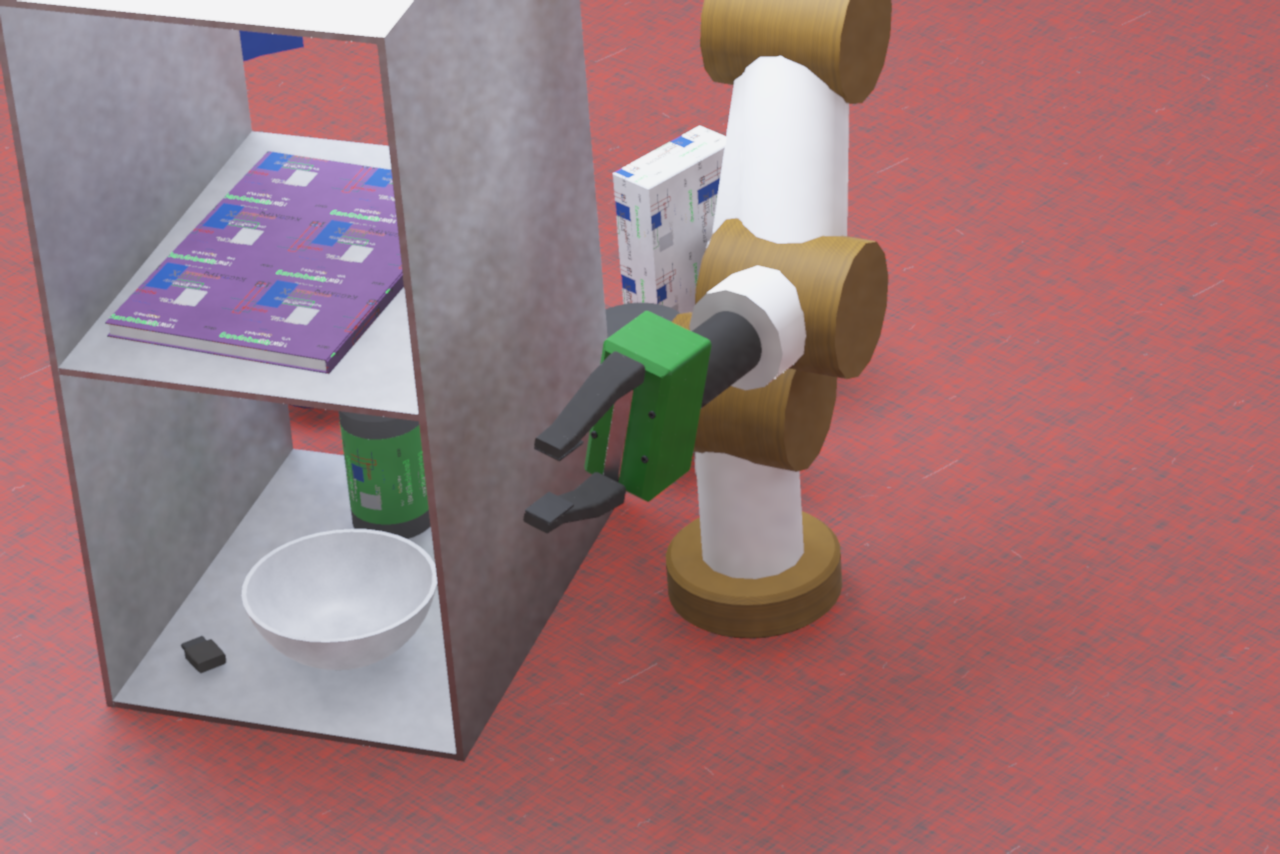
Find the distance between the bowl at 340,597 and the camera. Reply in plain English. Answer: Close to 2.99m.
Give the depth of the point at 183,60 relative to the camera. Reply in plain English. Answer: The point at 183,60 sits about 2.91m away.
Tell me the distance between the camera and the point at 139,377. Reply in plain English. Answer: Roughly 2.76m from the viewpoint.
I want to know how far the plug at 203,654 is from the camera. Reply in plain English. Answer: Roughly 2.95m from the viewpoint.
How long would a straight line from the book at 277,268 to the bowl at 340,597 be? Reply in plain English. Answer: About 0.27m apart.
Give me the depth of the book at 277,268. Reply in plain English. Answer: I'd estimate 2.85m.
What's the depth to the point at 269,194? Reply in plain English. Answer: Its depth is about 2.93m.
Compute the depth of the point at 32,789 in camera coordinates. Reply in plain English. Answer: Somewhere near 2.85m.
